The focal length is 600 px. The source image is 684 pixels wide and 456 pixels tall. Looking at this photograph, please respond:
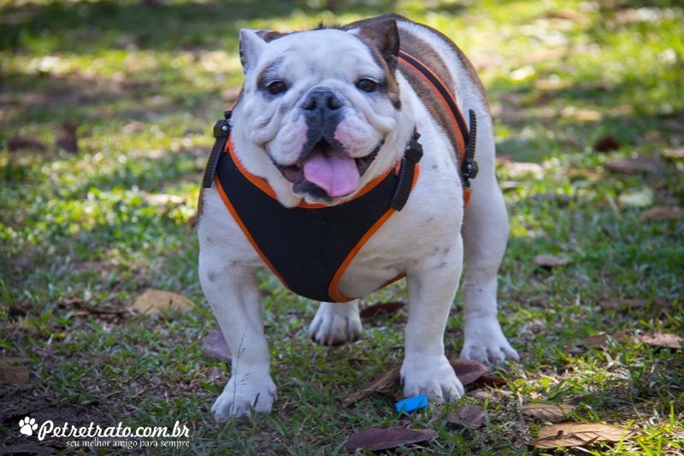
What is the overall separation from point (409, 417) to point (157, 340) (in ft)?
4.38

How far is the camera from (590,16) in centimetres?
927

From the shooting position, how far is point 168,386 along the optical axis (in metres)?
2.62

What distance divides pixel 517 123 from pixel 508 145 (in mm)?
611

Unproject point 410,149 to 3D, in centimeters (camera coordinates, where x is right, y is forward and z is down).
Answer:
(25, 221, -29)

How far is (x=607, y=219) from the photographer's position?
13.1 ft

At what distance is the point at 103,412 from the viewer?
2.43m

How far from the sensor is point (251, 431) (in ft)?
7.39

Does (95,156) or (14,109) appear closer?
(95,156)

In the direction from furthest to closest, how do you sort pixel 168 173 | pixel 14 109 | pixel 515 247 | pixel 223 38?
1. pixel 223 38
2. pixel 14 109
3. pixel 168 173
4. pixel 515 247

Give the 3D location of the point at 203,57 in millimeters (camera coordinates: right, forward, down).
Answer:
(-1858, 8117, -2289)

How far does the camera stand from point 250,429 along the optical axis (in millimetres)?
2303

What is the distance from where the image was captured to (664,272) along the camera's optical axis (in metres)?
3.34

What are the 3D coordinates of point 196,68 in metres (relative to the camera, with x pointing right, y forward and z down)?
(-1.87, 7.73, -2.04)

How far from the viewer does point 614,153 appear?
489cm

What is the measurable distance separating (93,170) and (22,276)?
1.62 meters

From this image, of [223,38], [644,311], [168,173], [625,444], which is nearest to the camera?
[625,444]

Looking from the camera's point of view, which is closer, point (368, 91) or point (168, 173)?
point (368, 91)

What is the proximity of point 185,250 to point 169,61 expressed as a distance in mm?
5010

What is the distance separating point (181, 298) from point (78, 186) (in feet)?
6.03

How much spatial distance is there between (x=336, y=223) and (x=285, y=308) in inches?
47.8

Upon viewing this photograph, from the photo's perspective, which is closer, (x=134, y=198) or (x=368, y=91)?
(x=368, y=91)

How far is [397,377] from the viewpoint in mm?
2580
